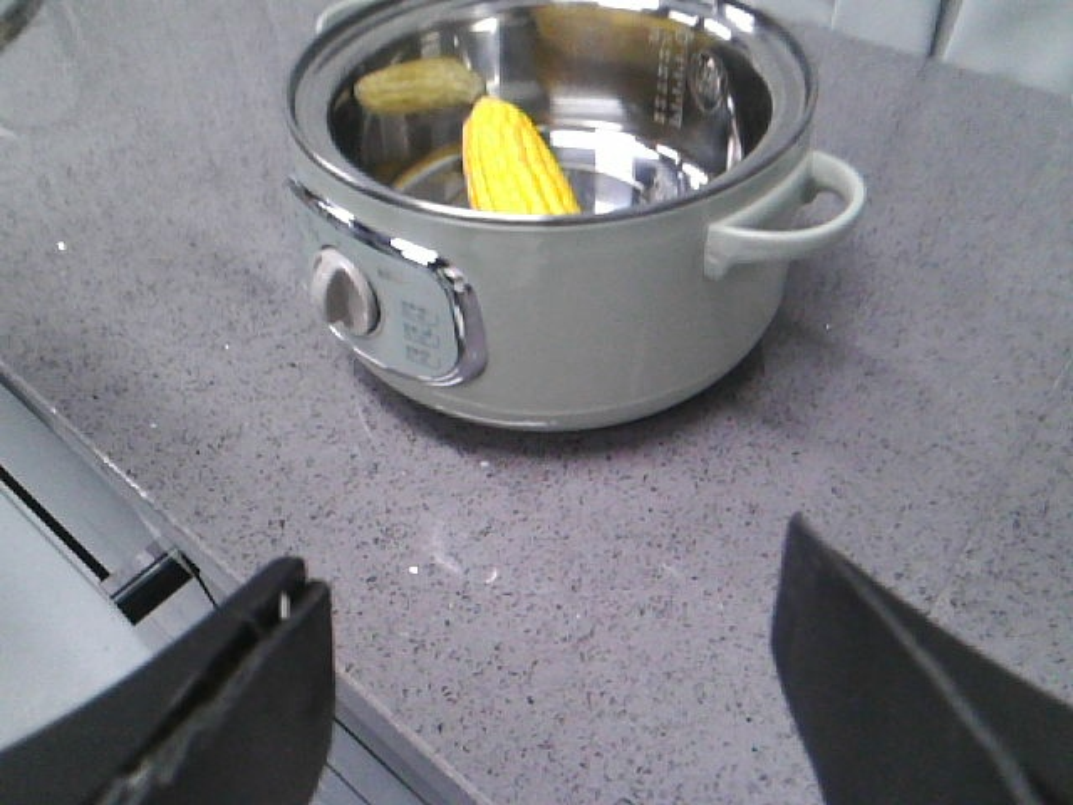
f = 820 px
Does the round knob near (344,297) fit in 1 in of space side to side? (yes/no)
No

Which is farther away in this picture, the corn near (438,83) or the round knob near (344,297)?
The corn

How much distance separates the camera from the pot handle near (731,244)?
Approx. 31.3 cm

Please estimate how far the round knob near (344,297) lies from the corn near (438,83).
Approx. 16.2 cm

